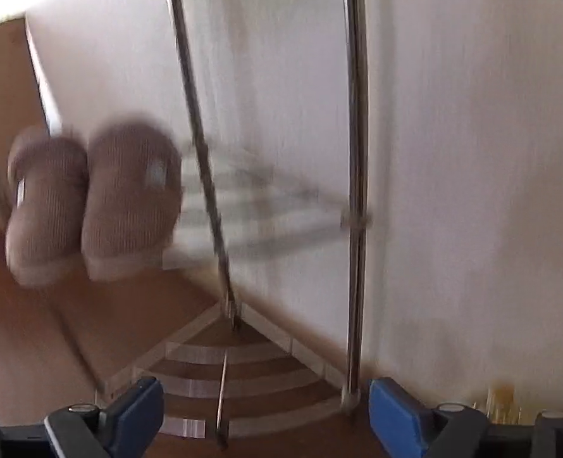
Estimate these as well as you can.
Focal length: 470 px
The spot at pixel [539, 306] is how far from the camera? 51.3 centimetres
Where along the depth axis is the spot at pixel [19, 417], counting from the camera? 86.0 centimetres
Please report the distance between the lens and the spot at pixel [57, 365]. 98.4 centimetres
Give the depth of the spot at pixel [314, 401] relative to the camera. 86.5 centimetres
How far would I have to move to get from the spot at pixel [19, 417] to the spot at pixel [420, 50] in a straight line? 102.2 centimetres
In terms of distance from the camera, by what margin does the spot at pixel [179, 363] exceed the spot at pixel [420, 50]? 49.5 centimetres
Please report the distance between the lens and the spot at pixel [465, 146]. 49.6 centimetres
